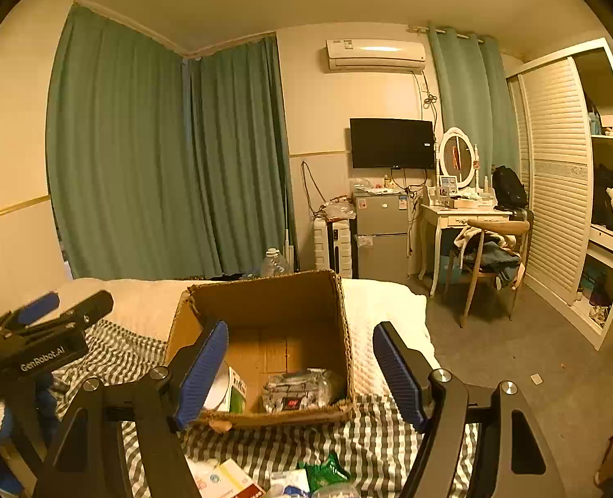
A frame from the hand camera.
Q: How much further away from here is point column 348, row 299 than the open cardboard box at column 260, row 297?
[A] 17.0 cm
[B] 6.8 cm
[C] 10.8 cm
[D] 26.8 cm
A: [A] 17.0 cm
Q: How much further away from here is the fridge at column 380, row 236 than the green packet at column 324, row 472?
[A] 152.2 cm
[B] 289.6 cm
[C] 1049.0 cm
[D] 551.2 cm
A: [A] 152.2 cm
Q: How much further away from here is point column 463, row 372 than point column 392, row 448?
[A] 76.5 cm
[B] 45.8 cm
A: [A] 76.5 cm
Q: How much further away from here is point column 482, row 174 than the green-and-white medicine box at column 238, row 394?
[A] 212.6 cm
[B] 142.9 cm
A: [B] 142.9 cm
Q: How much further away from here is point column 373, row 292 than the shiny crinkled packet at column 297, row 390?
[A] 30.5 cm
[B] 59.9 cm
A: [A] 30.5 cm
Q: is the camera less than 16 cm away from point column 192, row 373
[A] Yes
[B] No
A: [A] Yes
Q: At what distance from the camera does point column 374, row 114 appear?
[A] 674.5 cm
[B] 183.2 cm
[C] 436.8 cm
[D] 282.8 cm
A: [B] 183.2 cm
